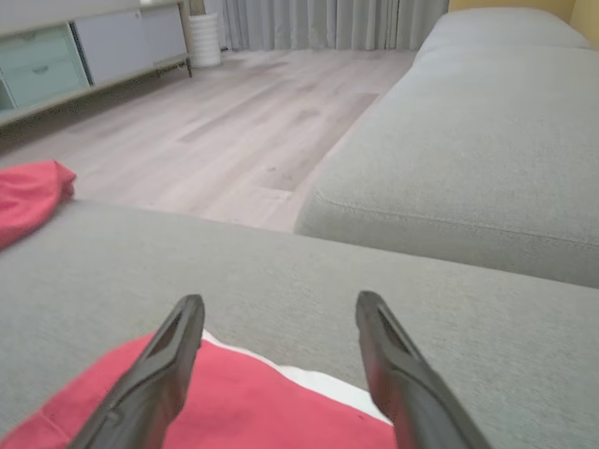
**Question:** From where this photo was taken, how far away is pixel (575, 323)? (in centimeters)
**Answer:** 26.2cm

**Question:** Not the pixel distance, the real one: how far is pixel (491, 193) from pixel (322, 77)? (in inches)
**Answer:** 93.6in

